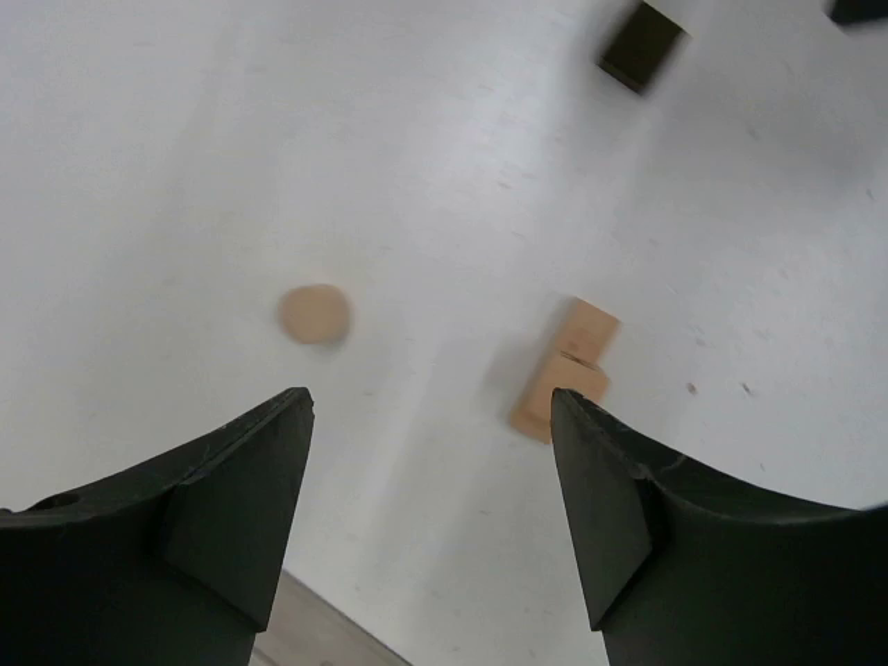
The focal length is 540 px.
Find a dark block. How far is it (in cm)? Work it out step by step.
Pixel: (645, 40)
Edge pixels: (618, 32), (663, 63)
Size in pixels = √((663 − 618)² + (63 − 32)²) = 55 px
Actual size ≈ 2.6 cm
Distance from the camera = focal length × actual size ÷ size in pixels = 540 × 2.6 ÷ 55 = 25.5 cm
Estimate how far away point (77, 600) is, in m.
0.059
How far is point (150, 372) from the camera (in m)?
0.320
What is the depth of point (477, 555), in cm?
31.2
